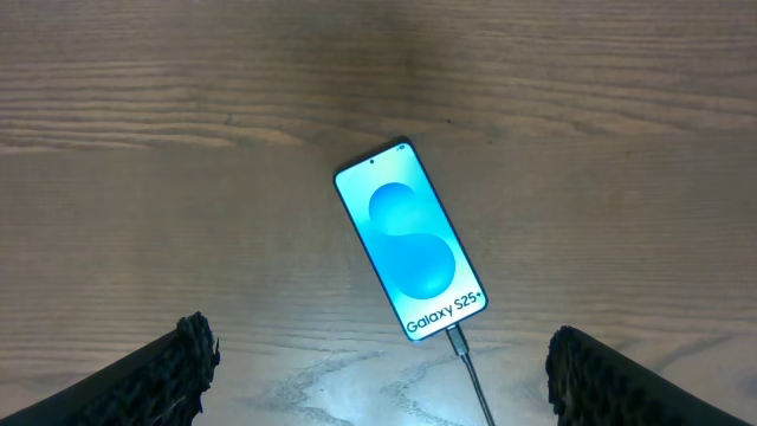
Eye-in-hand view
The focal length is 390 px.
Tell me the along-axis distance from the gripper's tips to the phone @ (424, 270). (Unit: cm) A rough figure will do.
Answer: Around 20cm forward.
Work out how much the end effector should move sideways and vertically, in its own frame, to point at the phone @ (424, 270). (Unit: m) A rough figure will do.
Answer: The gripper should go 0.04m to the right and 0.11m down.
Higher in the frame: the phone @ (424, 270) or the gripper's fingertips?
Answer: The phone @ (424, 270) is higher in the frame.
